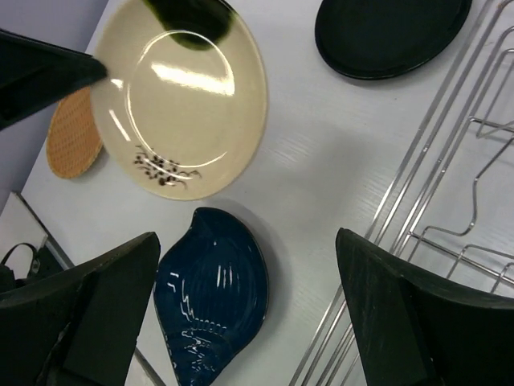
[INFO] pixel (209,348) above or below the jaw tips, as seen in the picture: below
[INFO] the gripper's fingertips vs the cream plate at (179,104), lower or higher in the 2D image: lower
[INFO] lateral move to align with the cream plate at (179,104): left by 0.056 metres
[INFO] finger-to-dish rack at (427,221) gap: 0.209 metres
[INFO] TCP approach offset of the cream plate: 0.132 metres
